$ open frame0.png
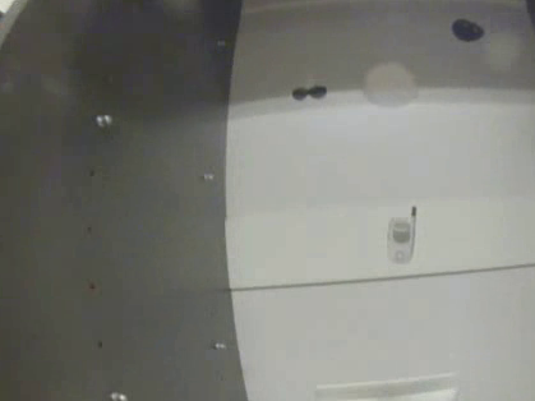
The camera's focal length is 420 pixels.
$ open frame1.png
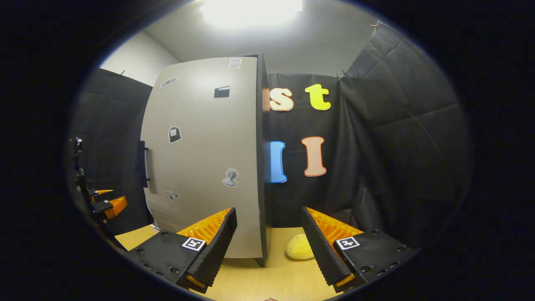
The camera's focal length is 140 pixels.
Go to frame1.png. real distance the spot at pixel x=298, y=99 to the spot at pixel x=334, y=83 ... 43 centimetres
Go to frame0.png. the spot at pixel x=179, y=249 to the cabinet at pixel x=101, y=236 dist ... 11 centimetres
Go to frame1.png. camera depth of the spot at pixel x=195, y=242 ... 6 centimetres
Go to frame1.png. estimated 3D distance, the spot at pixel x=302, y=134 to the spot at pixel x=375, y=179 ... 59 centimetres
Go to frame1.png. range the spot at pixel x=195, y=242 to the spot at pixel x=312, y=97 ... 110 centimetres
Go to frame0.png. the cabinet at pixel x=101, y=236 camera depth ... 23 centimetres
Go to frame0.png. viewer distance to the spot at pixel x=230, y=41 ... 49 centimetres
